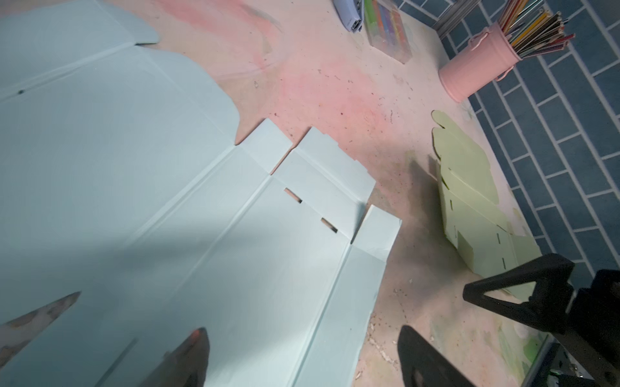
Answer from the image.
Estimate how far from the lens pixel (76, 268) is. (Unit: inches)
5 inches

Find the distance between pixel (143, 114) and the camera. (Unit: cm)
17 centimeters

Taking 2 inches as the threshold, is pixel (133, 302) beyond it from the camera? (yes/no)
Yes

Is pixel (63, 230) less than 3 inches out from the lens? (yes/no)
No

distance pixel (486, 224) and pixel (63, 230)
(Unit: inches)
22 inches

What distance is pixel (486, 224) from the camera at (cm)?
40 centimeters

